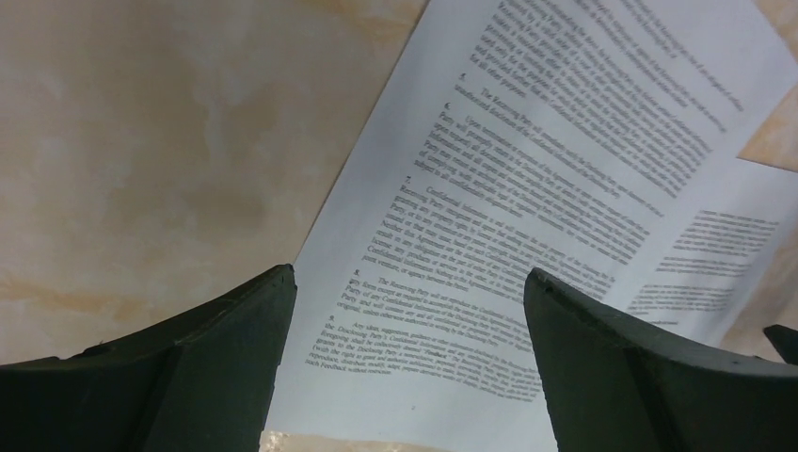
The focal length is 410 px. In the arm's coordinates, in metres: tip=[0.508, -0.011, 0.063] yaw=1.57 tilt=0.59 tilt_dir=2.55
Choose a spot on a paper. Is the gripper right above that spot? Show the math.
Paper: pixel (569, 113)
Where the gripper would land: (372, 233)
Offset right in the picture ~ 0.099 m
Offset up in the picture ~ 0.050 m
Picture right, in the arm's axes = (cos(yaw), sin(yaw)) = (cos(1.57), sin(1.57)) = (0.001, 1.000)
Picture up, in the arm's axes = (-sin(yaw), cos(yaw)) = (-1.000, 0.001)
Move = offset right * picture right + offset up * picture up = 0.099 * (0.001, 1.000) + 0.050 * (-1.000, 0.001) = (-0.050, 0.099) m
Goal = tip + move = (0.508, -0.011) + (-0.050, 0.099) = (0.458, 0.088) m
Length of the move = sqrt((-0.050)**2 + 0.099**2) = 0.111 m
Lined up (within 0.02 m)? 0.111 >= 0.02, so no
